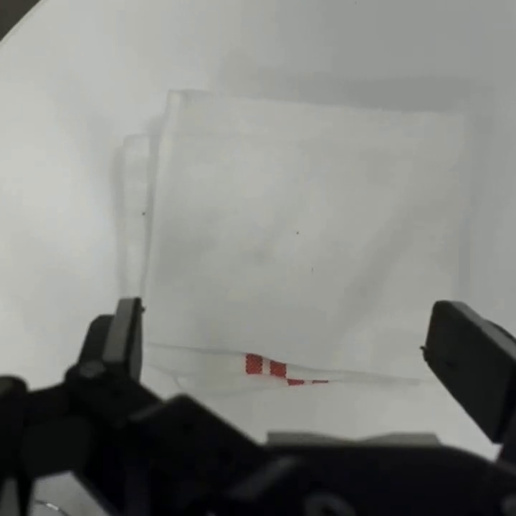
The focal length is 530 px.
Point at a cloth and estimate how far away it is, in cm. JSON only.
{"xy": [306, 255], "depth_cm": 29.7}
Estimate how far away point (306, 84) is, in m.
0.274
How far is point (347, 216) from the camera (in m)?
0.289
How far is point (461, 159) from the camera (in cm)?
27.5
